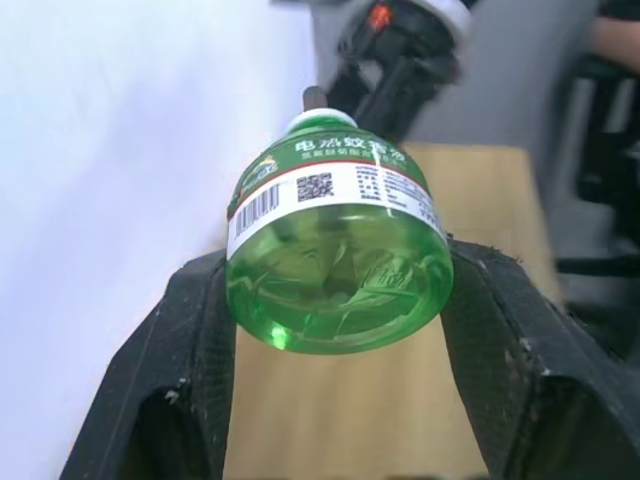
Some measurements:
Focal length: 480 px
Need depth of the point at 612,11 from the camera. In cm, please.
Maybe 83.8 cm.
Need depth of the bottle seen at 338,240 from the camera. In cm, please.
Maybe 7.7 cm.
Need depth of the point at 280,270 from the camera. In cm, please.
Maybe 8.1 cm.
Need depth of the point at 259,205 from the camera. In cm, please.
Maybe 8.4 cm.
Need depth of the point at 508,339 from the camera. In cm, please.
Maybe 6.7 cm.
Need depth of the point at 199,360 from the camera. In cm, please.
Maybe 6.6 cm.
